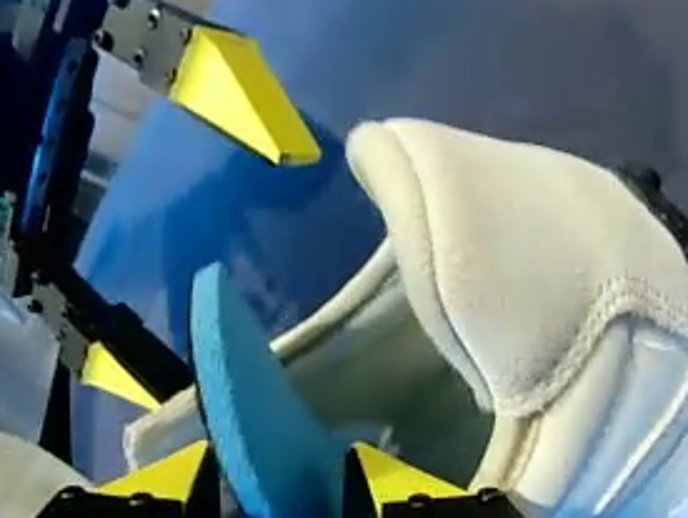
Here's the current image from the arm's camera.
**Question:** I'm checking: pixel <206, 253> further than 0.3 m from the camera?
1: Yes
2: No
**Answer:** 1: Yes

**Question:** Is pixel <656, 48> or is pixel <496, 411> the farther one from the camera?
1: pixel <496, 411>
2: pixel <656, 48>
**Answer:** 2: pixel <656, 48>

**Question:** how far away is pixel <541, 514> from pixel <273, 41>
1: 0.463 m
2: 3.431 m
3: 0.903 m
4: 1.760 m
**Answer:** 1: 0.463 m

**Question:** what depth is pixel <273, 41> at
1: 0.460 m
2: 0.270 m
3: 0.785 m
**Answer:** 1: 0.460 m

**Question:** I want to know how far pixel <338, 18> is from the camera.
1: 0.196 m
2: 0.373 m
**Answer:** 2: 0.373 m

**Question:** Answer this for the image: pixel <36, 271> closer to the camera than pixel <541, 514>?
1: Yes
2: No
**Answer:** 2: No

